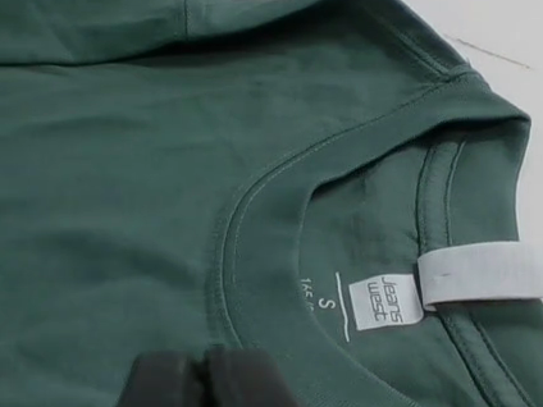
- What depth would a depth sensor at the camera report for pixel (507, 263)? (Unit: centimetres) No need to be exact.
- 34 cm.
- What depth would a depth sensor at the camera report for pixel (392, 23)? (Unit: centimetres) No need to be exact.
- 45 cm.
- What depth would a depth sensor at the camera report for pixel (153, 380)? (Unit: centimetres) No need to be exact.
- 11 cm.
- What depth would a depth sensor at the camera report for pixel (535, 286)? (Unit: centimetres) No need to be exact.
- 33 cm.
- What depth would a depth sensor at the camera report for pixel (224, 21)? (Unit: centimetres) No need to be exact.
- 45 cm.
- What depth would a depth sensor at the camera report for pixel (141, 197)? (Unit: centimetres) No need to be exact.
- 39 cm.
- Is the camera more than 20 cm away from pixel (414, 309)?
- Yes.
